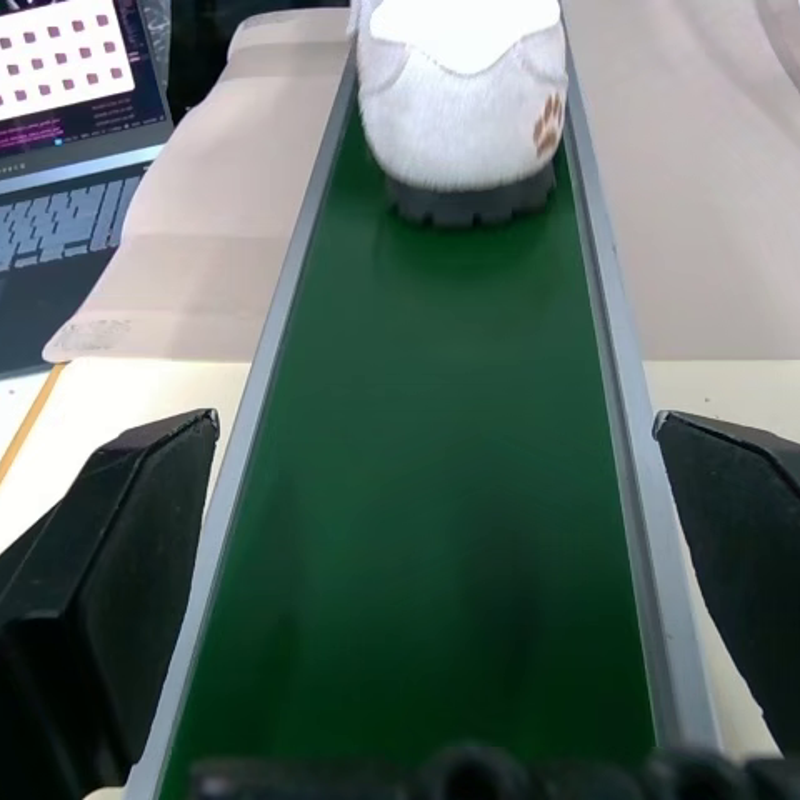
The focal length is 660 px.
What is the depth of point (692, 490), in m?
0.094
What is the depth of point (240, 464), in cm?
14.6
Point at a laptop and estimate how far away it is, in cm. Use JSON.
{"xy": [12, 117], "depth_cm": 51.4}
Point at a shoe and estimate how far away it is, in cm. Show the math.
Pixel: (460, 75)
Endpoints: (362, 113), (562, 113)
Size in the image = 562 − 362 = 200 px
True size ≈ 5.7 cm
Depth = focal length × true size / size in the image = 660 × 5.7 / 200 = 18.8 cm
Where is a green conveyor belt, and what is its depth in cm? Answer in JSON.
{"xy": [424, 595], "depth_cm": 12.3}
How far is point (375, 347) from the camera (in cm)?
16.4
